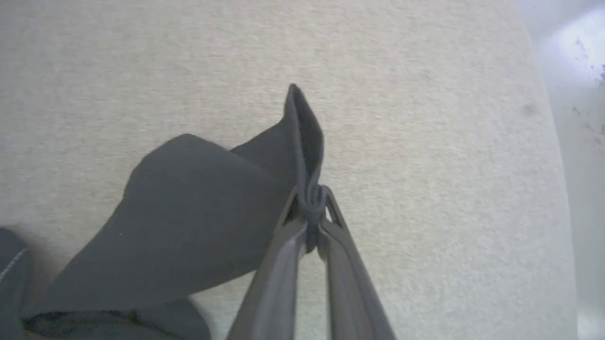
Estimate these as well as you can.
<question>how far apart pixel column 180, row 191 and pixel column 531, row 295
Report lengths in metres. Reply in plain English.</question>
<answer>Pixel column 531, row 295 lies at a distance from pixel column 180, row 191 of about 0.289 metres.</answer>
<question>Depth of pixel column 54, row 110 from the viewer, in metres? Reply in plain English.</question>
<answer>The range from the camera to pixel column 54, row 110 is 0.147 metres.</answer>
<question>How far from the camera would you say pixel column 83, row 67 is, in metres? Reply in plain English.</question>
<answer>Looking through the camera, pixel column 83, row 67 is about 0.155 metres away.</answer>
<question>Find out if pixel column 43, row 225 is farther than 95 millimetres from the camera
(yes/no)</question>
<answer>yes</answer>
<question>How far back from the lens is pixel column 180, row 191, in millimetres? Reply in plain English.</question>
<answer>The estimated depth of pixel column 180, row 191 from the camera is 151 millimetres.</answer>
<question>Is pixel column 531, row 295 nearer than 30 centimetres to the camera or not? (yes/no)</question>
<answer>yes</answer>
